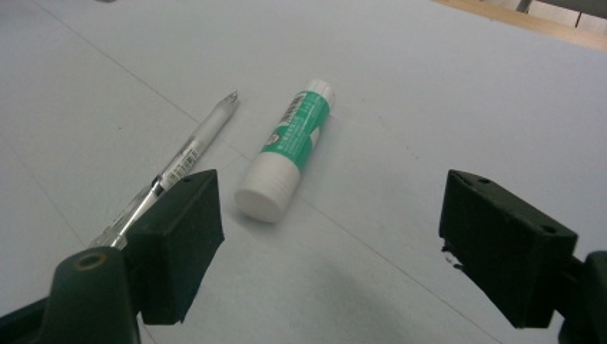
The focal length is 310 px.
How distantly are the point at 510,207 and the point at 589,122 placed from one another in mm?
217

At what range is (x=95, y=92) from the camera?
229 millimetres

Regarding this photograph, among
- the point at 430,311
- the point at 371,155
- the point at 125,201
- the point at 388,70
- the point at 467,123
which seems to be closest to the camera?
the point at 430,311

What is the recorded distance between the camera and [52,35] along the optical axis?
0.28 m

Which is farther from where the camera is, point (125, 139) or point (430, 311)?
point (125, 139)

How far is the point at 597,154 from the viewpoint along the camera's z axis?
7.89 inches

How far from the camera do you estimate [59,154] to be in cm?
19.0

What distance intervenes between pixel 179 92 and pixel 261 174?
0.12 m

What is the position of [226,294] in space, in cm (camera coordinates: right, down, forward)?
(-3.4, 5.5, 13.9)

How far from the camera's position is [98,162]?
7.33 inches

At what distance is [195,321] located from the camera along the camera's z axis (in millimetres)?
131

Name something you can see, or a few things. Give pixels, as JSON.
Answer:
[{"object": "clear pen", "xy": [179, 164]}]

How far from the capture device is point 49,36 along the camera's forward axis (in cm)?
27.9

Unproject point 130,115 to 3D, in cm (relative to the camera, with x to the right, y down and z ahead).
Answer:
(-11.8, -3.9, 21.3)

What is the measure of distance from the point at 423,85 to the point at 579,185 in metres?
0.12

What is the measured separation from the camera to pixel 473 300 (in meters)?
0.14

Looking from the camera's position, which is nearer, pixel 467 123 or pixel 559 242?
pixel 559 242

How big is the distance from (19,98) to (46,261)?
148 mm
